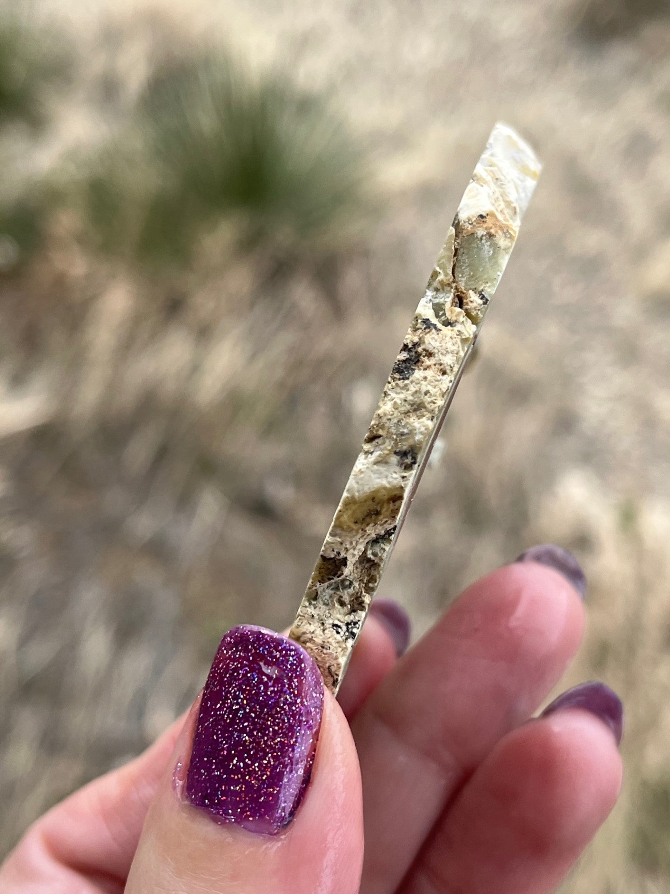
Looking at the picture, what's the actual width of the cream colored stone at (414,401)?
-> 0.2 in.
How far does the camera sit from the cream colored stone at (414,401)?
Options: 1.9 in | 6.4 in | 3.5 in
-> 3.5 in
